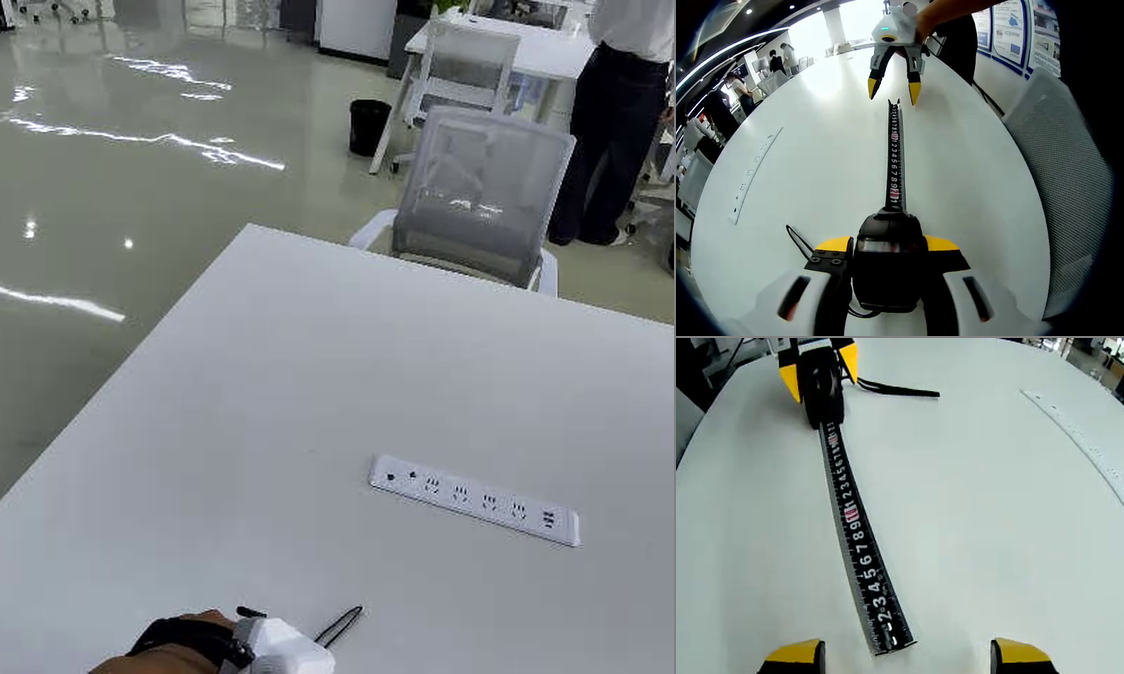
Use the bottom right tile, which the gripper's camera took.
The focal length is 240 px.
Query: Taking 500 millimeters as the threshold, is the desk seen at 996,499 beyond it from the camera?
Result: No.
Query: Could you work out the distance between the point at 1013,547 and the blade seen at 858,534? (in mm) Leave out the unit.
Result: 123
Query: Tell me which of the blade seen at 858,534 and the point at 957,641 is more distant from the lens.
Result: blade seen at 858,534
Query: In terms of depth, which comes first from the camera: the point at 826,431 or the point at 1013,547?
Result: point at 1013,547
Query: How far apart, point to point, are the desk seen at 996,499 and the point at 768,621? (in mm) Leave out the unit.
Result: 214
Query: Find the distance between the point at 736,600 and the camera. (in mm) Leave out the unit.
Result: 142
